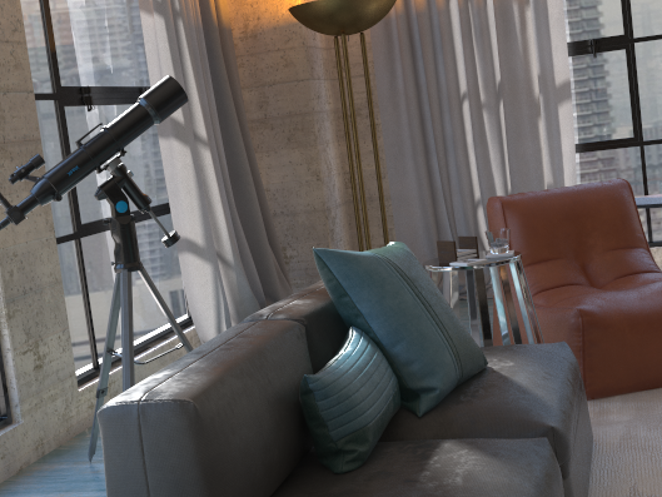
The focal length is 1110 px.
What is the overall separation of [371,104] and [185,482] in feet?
14.3

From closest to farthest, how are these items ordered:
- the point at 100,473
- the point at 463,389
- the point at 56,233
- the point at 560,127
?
1. the point at 463,389
2. the point at 100,473
3. the point at 56,233
4. the point at 560,127

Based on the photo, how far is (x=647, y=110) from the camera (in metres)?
6.80

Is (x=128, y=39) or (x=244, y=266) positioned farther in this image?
(x=244, y=266)

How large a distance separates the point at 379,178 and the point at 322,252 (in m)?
3.35

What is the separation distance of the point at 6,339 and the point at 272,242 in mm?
2392

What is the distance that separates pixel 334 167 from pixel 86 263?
2.42m

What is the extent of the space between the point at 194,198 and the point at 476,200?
6.54ft

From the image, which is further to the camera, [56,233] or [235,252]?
[235,252]

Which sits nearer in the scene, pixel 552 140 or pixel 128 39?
pixel 128 39

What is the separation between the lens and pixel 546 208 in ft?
15.8

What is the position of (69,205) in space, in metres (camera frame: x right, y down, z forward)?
(-1.17, -0.19, 4.92)

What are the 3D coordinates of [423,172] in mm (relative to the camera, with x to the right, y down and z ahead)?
(571, -472, 6870)

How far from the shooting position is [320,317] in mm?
2984

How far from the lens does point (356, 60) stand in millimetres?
7147

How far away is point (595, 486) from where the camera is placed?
3.30 meters

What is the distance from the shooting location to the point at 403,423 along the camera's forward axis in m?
2.88

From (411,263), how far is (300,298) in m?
0.34

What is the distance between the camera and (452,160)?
6907 mm

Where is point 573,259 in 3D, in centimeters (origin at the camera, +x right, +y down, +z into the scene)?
(105, 5, 481)

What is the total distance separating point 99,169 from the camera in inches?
152

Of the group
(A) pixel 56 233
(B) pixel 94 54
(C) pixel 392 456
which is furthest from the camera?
(B) pixel 94 54

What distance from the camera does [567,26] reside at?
22.5 feet
